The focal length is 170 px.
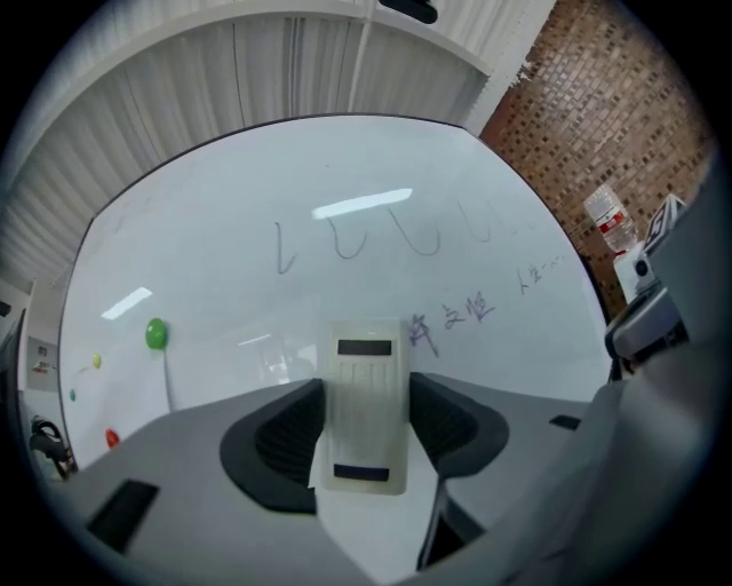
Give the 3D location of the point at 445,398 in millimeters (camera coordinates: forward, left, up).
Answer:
(61, -34, -45)

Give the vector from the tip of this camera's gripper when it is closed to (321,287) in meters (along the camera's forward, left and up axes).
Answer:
(0.037, 0.045, 0.055)

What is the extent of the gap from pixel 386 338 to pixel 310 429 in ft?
0.205

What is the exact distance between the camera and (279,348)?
4.87 inches

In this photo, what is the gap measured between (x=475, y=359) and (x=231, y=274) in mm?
245

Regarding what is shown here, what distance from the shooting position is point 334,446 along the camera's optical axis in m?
0.076

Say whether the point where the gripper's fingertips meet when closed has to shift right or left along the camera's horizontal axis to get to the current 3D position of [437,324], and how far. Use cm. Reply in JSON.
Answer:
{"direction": "right", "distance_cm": 5.9}

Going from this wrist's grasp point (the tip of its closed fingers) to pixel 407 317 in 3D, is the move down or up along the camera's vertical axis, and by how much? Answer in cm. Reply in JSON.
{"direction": "up", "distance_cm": 2.9}

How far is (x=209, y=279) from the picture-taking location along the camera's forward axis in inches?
5.26

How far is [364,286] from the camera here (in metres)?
0.153

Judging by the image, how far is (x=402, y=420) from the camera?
0.270 feet

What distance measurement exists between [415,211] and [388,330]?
16.7 cm

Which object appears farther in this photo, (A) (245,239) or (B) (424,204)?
(B) (424,204)

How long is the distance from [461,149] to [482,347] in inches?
18.18

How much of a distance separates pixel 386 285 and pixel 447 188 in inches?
8.17

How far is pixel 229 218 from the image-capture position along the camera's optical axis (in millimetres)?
163

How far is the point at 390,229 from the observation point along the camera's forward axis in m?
0.183

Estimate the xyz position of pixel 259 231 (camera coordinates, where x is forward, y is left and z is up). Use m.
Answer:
(0.160, 0.111, 0.061)

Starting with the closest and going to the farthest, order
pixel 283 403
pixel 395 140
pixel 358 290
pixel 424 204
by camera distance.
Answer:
pixel 283 403 → pixel 358 290 → pixel 424 204 → pixel 395 140

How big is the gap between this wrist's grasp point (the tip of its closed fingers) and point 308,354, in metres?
0.054

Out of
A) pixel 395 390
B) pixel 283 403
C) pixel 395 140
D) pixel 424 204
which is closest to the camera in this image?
pixel 283 403

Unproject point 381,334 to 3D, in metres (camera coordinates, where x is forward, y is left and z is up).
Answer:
(0.096, -0.009, -0.026)

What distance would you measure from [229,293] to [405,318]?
15.9 centimetres

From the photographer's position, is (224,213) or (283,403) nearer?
(283,403)

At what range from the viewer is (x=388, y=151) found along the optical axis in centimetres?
25.5

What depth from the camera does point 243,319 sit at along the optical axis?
127 millimetres

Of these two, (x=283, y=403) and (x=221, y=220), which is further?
(x=221, y=220)
